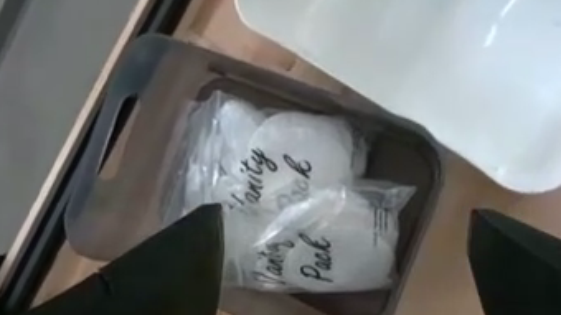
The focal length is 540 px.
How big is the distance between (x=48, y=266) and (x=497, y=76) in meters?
0.359

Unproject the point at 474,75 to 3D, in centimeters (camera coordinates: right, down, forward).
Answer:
(11.7, -5.0, 31.7)

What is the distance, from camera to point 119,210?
35.9 centimetres

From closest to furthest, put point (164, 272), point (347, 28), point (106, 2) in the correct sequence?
point (164, 272), point (347, 28), point (106, 2)

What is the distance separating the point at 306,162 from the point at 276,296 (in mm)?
111

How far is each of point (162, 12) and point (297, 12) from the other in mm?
107

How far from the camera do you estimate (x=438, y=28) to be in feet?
1.074

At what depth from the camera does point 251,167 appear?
0.291 meters

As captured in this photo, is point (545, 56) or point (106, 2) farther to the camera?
point (106, 2)

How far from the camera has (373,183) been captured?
0.922 feet

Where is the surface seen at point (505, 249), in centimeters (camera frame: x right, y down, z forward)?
(3.8, 1.6, 8.9)

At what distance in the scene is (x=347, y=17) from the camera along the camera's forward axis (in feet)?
1.141

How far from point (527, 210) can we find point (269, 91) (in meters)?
0.166

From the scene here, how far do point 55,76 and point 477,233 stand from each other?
5.147ft

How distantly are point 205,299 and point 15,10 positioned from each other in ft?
5.664

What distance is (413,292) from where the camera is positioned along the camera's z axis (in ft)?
1.073

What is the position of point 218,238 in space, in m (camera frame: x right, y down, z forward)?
(-0.012, 0.015, 0.102)

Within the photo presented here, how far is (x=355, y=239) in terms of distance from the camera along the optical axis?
0.265 meters

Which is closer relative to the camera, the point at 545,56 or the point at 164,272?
the point at 164,272

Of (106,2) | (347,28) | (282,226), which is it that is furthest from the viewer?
(106,2)

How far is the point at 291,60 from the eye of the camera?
366mm

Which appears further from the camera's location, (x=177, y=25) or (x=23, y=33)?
(x=23, y=33)

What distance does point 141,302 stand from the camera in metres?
0.068
